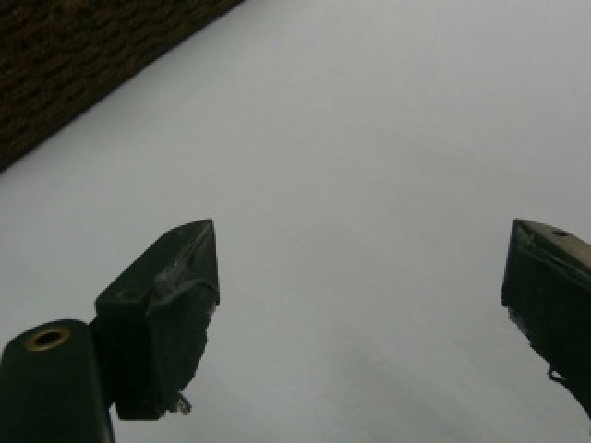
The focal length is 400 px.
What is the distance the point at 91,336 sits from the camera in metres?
0.067

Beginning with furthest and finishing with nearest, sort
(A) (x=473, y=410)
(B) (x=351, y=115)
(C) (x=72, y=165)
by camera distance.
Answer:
(C) (x=72, y=165), (B) (x=351, y=115), (A) (x=473, y=410)

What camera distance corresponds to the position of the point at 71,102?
1.084ft

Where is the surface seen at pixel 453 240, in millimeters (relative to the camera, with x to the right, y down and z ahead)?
(80, 10, 197)

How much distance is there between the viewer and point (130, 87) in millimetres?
349

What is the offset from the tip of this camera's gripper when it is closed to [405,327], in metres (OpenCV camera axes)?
(0.033, 0.042, 0.069)

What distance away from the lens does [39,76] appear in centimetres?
30.7

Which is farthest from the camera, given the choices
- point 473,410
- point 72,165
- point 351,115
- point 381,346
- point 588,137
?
point 72,165

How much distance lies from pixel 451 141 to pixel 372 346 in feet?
0.428

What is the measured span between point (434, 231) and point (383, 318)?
0.176ft

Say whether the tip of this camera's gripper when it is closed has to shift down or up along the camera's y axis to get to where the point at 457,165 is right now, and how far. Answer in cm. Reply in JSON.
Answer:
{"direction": "up", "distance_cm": 3.8}

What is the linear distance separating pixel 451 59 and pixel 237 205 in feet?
0.590

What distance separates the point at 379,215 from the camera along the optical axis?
217 mm

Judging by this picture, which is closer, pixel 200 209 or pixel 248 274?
pixel 248 274

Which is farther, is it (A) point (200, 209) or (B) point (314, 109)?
(B) point (314, 109)

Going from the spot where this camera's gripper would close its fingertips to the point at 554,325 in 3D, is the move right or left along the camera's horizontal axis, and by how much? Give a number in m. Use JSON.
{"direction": "right", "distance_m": 0.035}

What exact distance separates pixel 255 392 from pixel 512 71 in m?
0.249

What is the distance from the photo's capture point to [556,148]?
211mm

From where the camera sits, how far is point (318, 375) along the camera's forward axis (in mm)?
179

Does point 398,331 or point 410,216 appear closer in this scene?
point 398,331

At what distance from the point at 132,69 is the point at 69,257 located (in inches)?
7.02

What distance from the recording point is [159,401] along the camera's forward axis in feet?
0.235

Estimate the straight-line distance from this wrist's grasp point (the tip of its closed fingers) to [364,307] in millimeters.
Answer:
88

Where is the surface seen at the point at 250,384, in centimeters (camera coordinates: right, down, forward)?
(-2.0, 7.5, 18.5)

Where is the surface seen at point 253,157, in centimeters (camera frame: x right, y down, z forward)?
(-2.6, -4.2, 26.6)

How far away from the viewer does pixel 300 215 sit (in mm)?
231

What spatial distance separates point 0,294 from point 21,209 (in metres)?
0.067
